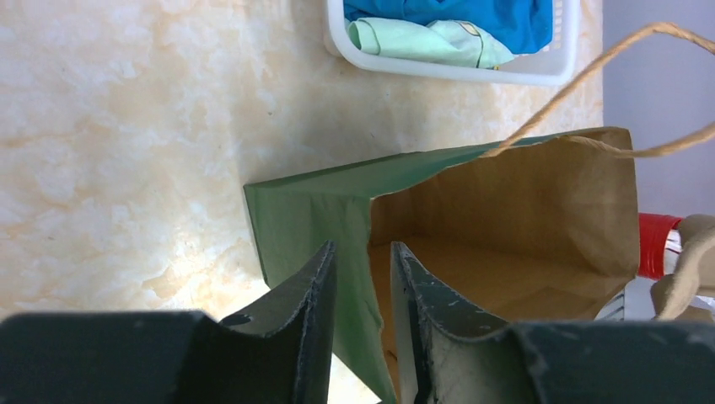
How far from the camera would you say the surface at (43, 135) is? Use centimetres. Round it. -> approx. 30 cm
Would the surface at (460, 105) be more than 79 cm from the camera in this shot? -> no
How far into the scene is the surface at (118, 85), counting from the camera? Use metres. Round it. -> approx. 0.32 m
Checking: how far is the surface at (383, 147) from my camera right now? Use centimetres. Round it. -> approx. 46 cm
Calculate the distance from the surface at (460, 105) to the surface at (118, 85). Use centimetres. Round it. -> approx. 41 cm
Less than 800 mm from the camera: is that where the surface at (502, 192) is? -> yes
